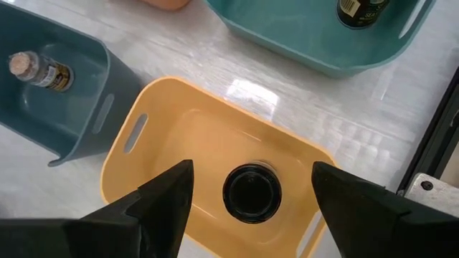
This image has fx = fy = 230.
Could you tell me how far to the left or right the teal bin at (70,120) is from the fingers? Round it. 10 inches to the left
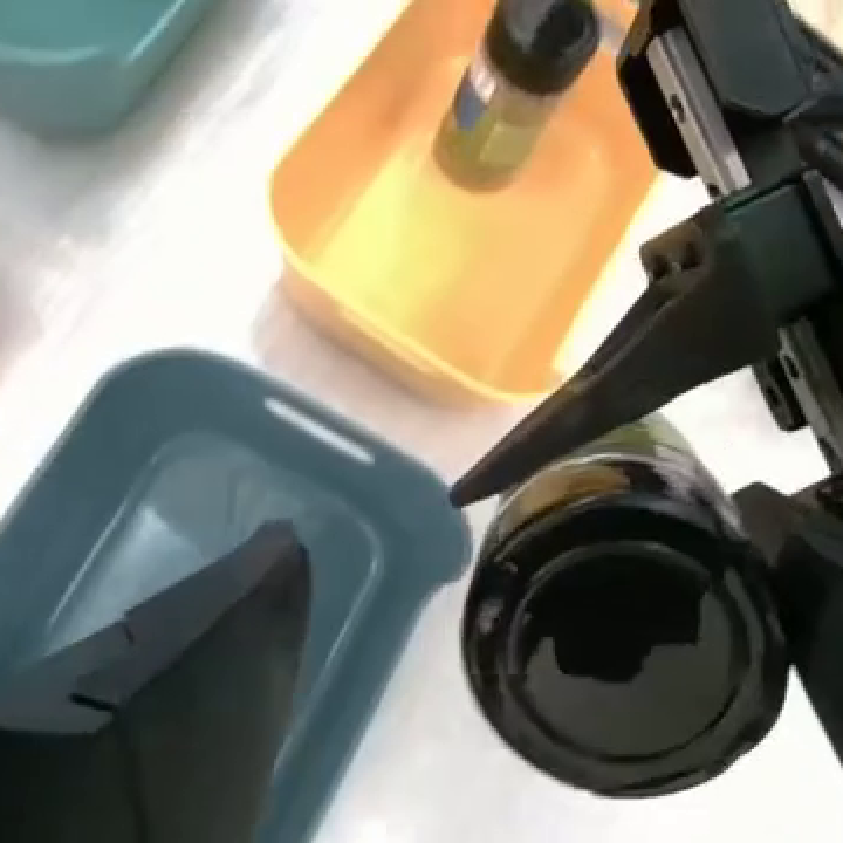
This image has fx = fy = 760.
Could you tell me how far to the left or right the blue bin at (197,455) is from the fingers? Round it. 5 inches to the left
